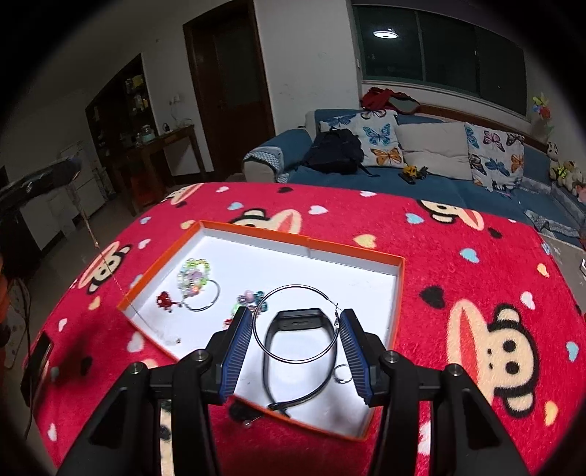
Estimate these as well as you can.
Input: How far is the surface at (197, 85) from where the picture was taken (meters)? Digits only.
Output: 1.71
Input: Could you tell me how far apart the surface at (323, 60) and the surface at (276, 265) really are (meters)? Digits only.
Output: 1.93
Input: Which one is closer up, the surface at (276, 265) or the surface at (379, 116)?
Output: surface at (276, 265)
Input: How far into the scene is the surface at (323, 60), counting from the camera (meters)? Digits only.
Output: 1.34
